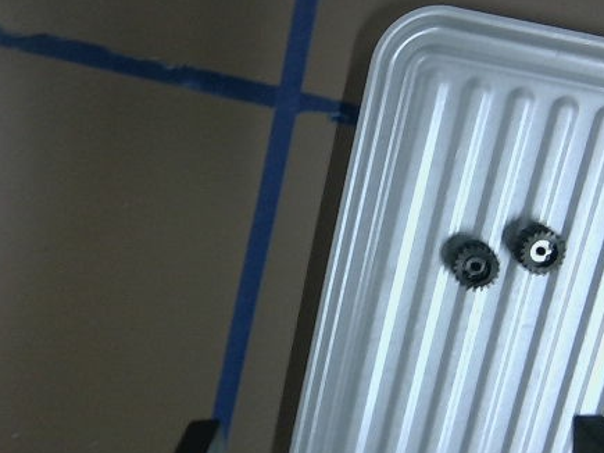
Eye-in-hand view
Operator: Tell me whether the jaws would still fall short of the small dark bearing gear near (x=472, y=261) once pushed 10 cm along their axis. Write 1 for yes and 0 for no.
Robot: 1
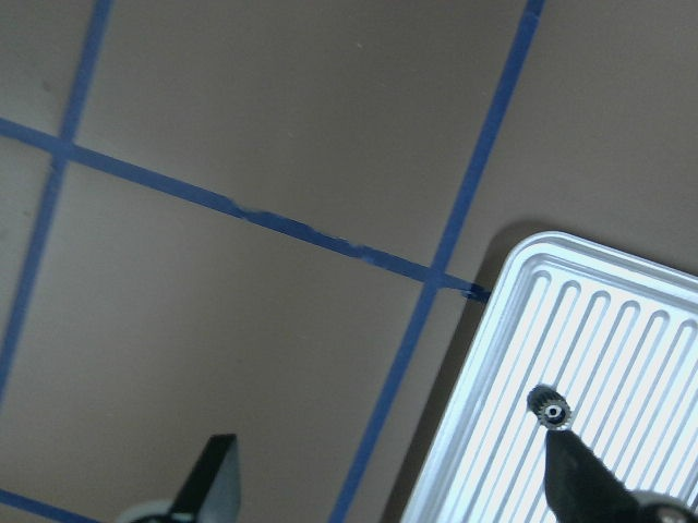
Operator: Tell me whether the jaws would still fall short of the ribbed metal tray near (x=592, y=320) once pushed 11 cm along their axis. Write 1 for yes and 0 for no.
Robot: 1
